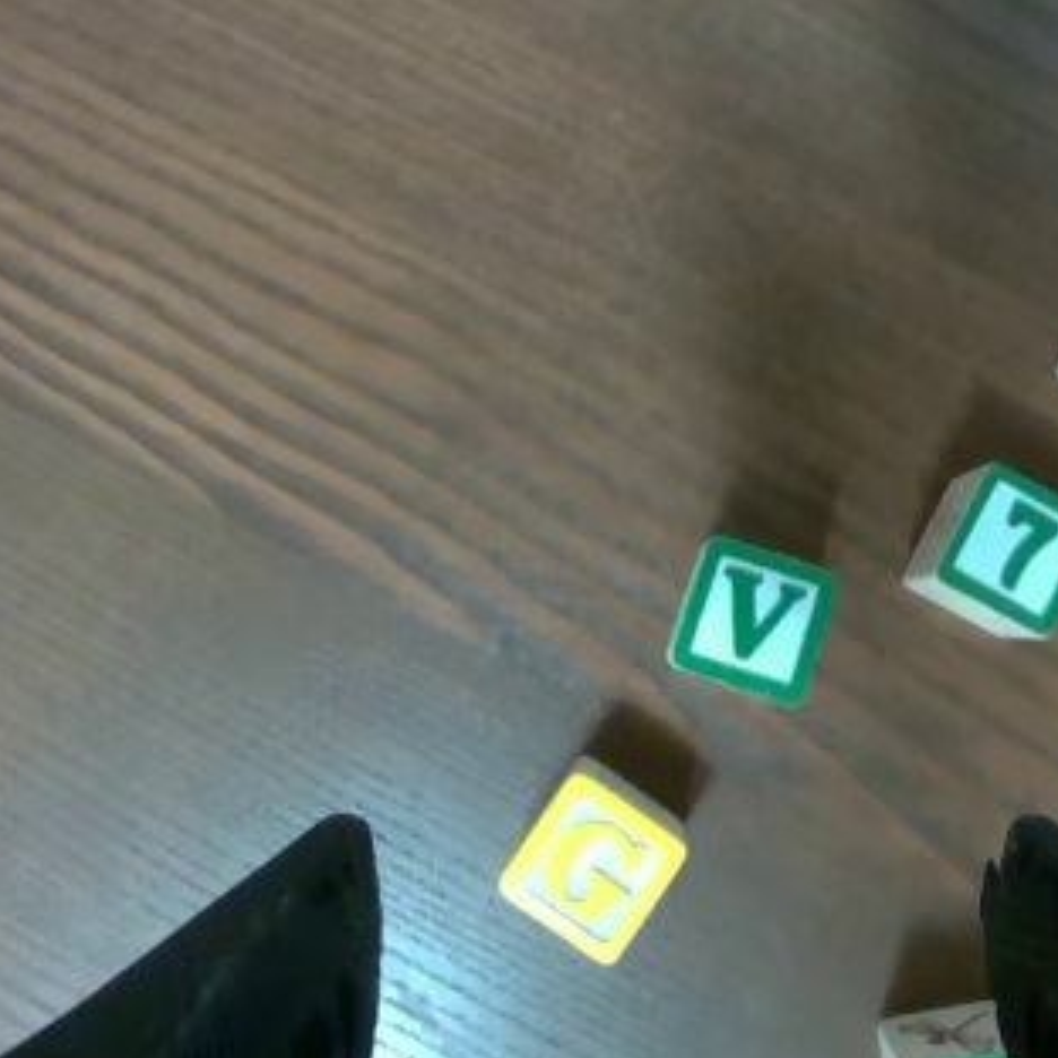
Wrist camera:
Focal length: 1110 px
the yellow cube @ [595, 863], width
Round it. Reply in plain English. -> The physical width of the yellow cube @ [595, 863] comes out to 3 centimetres.
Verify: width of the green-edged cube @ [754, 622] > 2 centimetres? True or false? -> True.
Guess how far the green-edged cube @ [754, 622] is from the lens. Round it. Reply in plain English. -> Looking through the camera, the green-edged cube @ [754, 622] is about 24 centimetres away.
